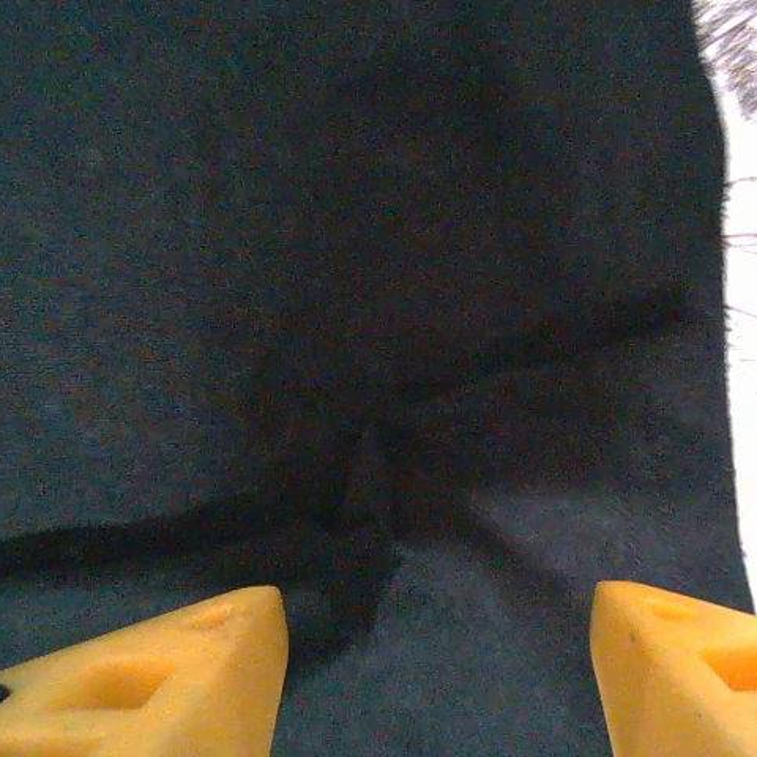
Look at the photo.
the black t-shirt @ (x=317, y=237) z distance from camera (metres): 0.10
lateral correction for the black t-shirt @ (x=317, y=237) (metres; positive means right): -0.02
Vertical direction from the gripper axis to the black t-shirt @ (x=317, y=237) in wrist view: up
